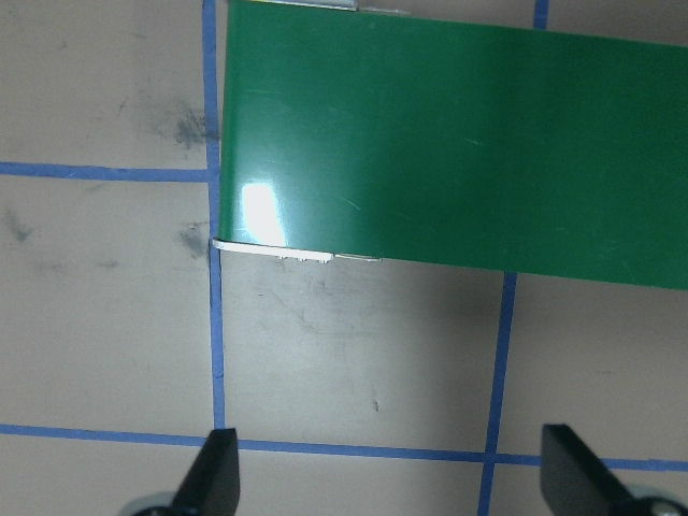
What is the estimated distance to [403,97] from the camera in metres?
0.31

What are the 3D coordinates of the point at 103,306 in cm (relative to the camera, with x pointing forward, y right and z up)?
(42.3, -20.8, -4.2)

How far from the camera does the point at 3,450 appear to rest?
457 mm

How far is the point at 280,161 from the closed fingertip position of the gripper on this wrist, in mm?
210

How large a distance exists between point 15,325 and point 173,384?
0.477ft

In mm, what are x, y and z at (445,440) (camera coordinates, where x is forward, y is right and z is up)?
(437, 85, -161)

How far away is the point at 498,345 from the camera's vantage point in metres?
0.42

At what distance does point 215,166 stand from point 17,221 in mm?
175

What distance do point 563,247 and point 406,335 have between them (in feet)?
0.49

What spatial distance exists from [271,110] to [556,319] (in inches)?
11.00

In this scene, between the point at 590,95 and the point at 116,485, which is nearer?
the point at 590,95

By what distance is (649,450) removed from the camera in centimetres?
43.3

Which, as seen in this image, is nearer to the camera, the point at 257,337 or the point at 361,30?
the point at 361,30

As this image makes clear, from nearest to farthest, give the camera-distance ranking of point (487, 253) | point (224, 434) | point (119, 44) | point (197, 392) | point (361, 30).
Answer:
point (224, 434)
point (361, 30)
point (487, 253)
point (119, 44)
point (197, 392)

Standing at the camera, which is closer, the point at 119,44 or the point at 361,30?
the point at 361,30

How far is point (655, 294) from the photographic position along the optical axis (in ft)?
1.32

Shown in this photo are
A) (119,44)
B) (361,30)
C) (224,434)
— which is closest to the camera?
(224,434)

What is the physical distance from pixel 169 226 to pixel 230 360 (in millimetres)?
125

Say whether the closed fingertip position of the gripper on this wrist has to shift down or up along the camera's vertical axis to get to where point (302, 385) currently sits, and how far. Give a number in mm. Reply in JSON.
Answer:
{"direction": "down", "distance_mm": 53}

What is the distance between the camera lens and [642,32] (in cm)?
36.0

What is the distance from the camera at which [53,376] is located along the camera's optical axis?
43.9cm

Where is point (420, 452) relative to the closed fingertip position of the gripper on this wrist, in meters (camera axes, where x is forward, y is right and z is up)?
(0.280, 0.052, -0.114)

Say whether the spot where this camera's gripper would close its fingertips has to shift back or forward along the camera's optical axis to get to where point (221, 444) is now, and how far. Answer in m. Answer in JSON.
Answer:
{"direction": "back", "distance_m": 0.027}

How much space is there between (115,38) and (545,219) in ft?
1.12

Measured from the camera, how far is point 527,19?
361 millimetres

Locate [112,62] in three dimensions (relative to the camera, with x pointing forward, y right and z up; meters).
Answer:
(0.380, -0.181, 0.149)

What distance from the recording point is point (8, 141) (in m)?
0.40
